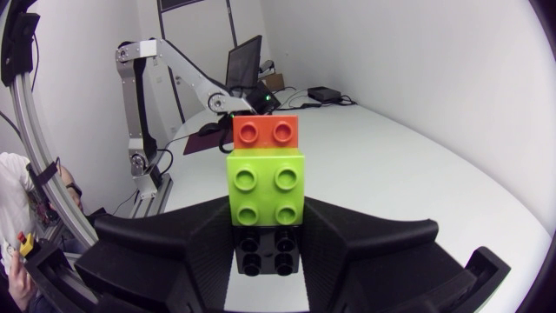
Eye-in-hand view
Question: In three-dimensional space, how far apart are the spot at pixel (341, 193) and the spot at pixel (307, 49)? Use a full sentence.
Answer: Measured point to point, the spot at pixel (341, 193) and the spot at pixel (307, 49) are 1305 millimetres apart.

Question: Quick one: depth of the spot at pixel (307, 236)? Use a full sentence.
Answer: In camera coordinates, the spot at pixel (307, 236) has a depth of 77 millimetres.

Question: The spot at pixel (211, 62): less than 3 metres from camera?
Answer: yes

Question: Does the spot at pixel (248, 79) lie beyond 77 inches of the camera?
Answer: no

